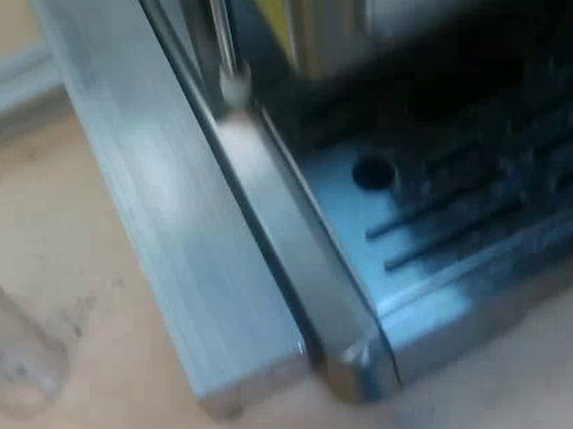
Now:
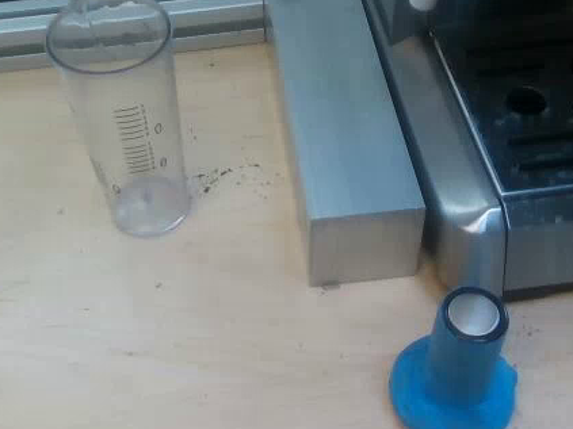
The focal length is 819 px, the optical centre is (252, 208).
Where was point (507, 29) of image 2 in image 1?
[333, 77]
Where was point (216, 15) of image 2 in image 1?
[15, 106]
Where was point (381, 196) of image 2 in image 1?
[258, 345]
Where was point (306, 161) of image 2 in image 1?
[170, 320]
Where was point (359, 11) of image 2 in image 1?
[171, 87]
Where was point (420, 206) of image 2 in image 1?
[300, 342]
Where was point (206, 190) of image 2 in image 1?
[77, 329]
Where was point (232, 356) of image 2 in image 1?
out of view
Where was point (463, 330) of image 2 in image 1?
out of view
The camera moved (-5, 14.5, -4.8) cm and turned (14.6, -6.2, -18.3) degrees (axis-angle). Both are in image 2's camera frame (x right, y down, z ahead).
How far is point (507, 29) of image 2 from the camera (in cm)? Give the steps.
Match in image 1: (333, 77)
Lens distortion: small
With the camera's turn undone = (333, 77) rotated by (-14.6, 6.2, 18.3) degrees = (427, 330)
Shift in y = 330 - 29 = 301 px
Pixels from centre = 330 - 208 = 122 px
Depth = (focal length * move down - pixels from centre * move ahead) / shift = (819 * 14.5 - 122 * (-4.8)) / 301 = (11875.5 - (-585.6)) / 301 = 12461.1 / 301 = 41.4 cm
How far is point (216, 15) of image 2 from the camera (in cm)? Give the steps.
Match in image 1: (15, 106)
Lens distortion: small
With the camera's turn undone = (15, 106) rotated by (-14.6, 6.2, 18.3) degrees = (119, 259)
Shift in y = 259 - 15 = 244 px
Pixels from centre = 259 - 208 = 51 px
Depth = (focal length * move down - pixels from centre * move ahead) / shift = (819 * 14.5 - 51 * (-4.8)) / 244 = (11875.5 - (-244.8)) / 244 = 12120.3 / 244 = 49.7 cm
